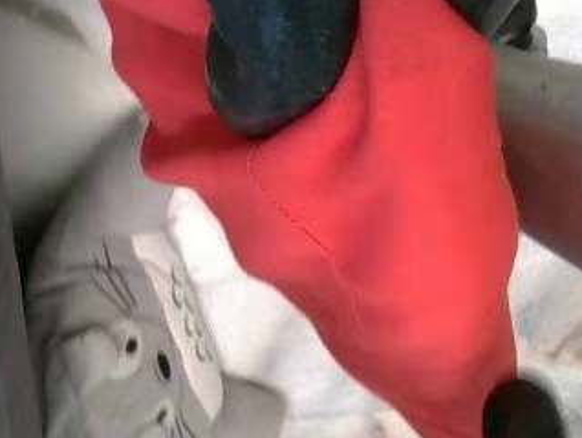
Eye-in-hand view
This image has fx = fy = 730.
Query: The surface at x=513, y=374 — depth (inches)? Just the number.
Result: 6.4
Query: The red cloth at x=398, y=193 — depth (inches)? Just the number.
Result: 3.1
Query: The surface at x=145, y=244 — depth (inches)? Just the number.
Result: 32.2
